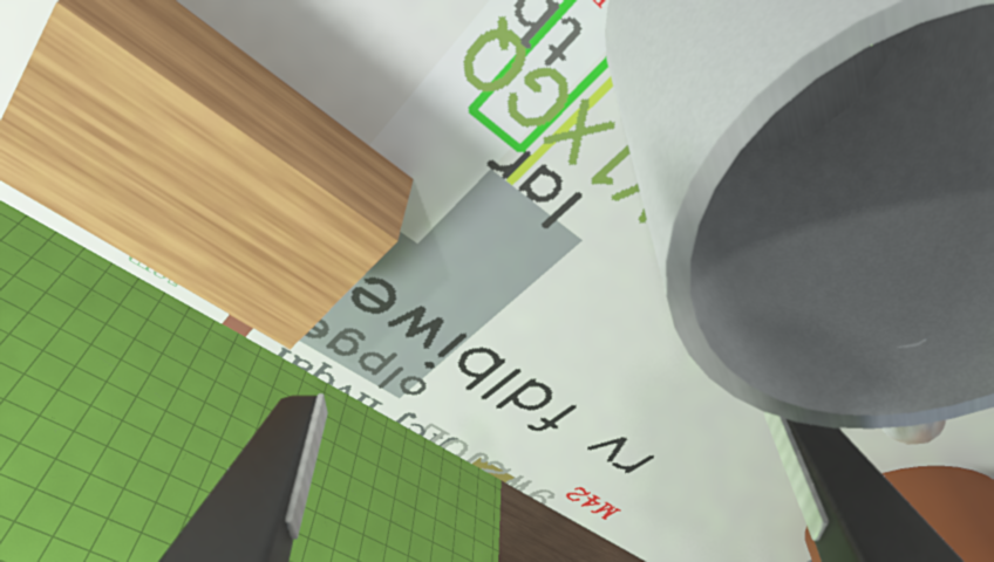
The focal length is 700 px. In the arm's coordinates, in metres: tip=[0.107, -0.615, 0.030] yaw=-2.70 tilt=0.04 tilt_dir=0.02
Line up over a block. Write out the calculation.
Block: at (198, 163)
Spot straight below the gripper: (540, 190)
Offset right in the image ≈ -0.073 m
Offset up in the image ≈ 0.021 m
Image right, in the arm's axes = (cos(yaw), sin(yaw)) = (cos(-2.70), sin(-2.70)) = (-0.904, -0.427)
Image up, in the arm's axes = (-sin(yaw), cos(yaw)) = (0.427, -0.904)
Move = offset right · image right + offset up · image up = -0.073 · (-0.904, -0.427) + 0.021 · (0.427, -0.904) = (0.075, 0.012) m
Goal = tip + move = (0.107, -0.615) + (0.075, 0.012) = (0.182, -0.603) m
Distance to move = √(0.075² + 0.012²) = 0.076 m
Lined up already (within 0.02 m)? 0.076 ≥ 0.02, so no
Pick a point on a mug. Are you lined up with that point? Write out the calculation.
Mug: at (821, 198)
Spot straight below the gripper: (540, 190)
Offset right in the image ≈ 0.058 m
Offset up in the image ≈ 0.017 m
Image right, in the arm's axes = (cos(yaw), sin(yaw)) = (cos(-2.70), sin(-2.70)) = (-0.904, -0.427)
Image up, in the arm's axes = (-sin(yaw), cos(yaw)) = (0.427, -0.904)
Move = offset right · image right + offset up · image up = 0.058 · (-0.904, -0.427) + 0.017 · (0.427, -0.904) = (-0.045, -0.040) m
Goal = tip + move = (0.107, -0.615) + (-0.045, -0.040) = (0.062, -0.655) m
Distance to move = √((-0.045)² + (-0.040)²) = 0.060 m
Lined up (within 0.02 m)? 0.060 ≥ 0.02, so no
